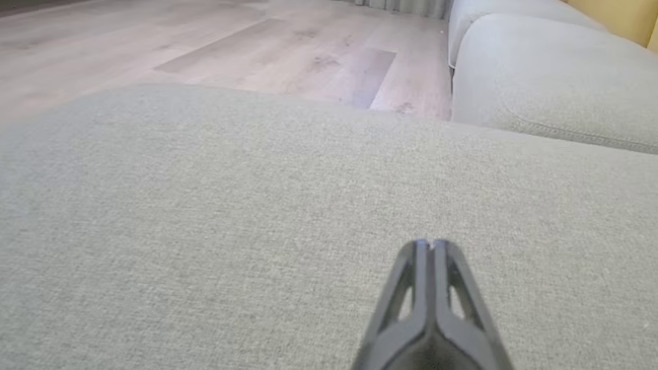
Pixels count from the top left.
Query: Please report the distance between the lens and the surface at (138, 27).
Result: approximately 2244 mm
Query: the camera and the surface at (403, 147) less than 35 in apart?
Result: yes
